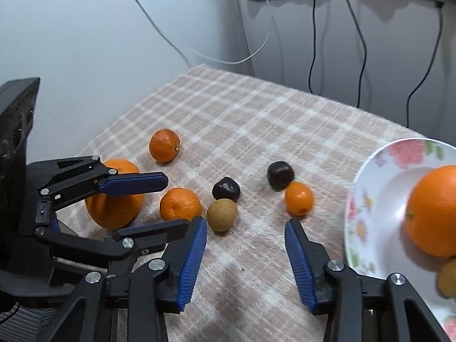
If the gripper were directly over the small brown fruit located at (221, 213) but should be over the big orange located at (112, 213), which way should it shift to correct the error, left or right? left
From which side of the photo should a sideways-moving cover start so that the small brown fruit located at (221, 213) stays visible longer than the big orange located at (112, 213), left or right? left
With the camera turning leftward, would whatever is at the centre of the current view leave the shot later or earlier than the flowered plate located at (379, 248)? later
